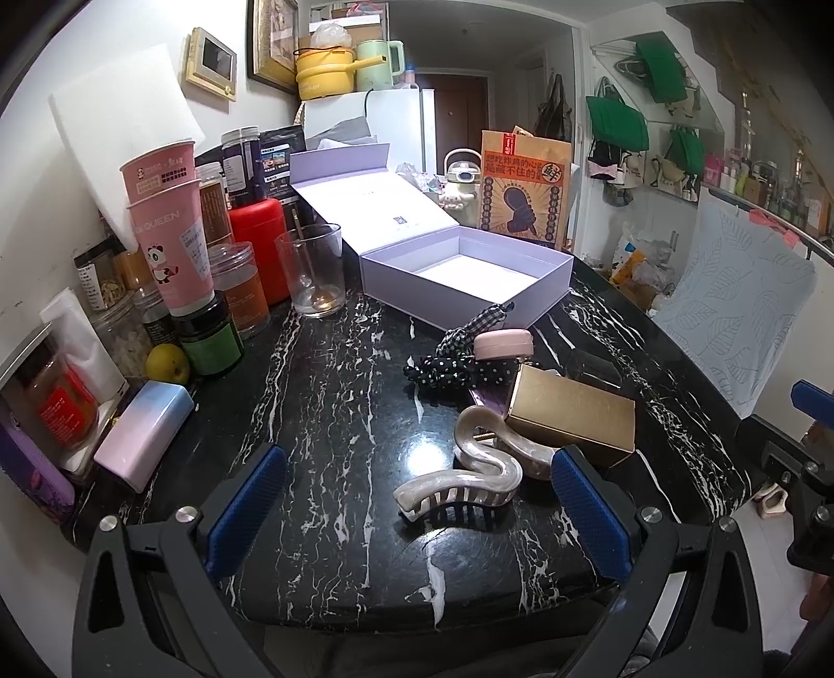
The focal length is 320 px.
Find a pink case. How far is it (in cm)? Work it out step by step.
Position in the image: (496, 344)
Edge pixels: (473, 346), (532, 341)
Apparent size = √((532 − 473)² + (346 − 341)²) = 59 px
Real size ≈ 4.7 cm
Depth = focal length × real size ÷ apparent size = 320 × 4.7 ÷ 59 = 25.5 cm
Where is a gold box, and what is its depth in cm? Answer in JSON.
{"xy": [554, 410], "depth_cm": 20.0}
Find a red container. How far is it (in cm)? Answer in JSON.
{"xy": [259, 222], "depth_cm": 37.1}
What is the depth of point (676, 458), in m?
0.20
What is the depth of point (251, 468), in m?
0.09
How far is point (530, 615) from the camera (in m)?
0.13
